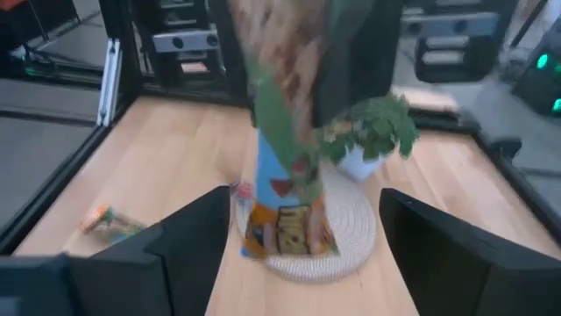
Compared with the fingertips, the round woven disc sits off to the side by 9 cm right.
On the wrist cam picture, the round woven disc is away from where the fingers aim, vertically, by 16 cm down.
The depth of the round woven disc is 40 cm.
